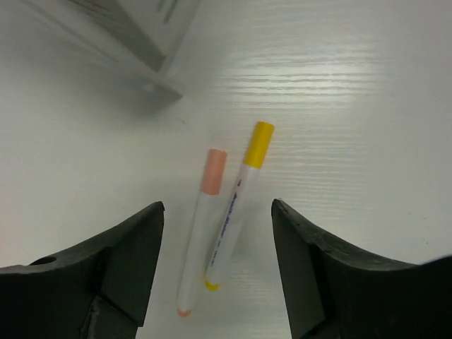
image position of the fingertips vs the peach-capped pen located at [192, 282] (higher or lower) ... Higher.
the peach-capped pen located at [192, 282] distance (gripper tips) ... 8 centimeters.
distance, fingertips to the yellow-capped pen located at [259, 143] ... 6 centimeters.
